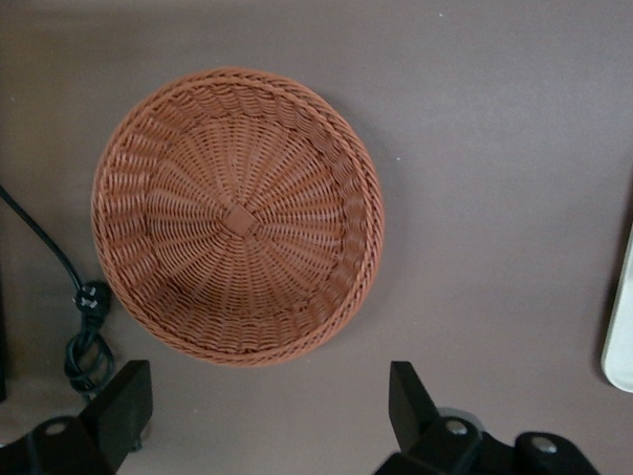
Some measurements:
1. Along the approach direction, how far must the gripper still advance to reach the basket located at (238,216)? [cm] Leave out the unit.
28.2
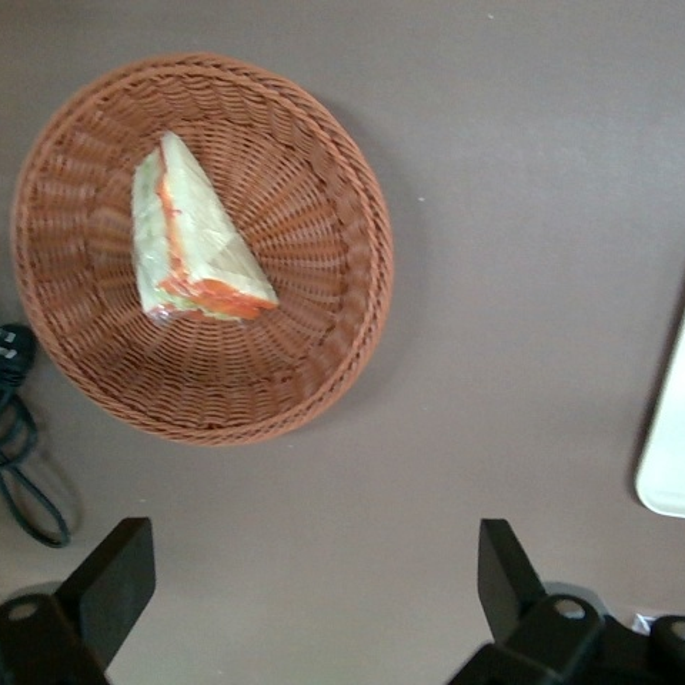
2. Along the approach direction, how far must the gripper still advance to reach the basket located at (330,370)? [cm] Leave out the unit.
27.9
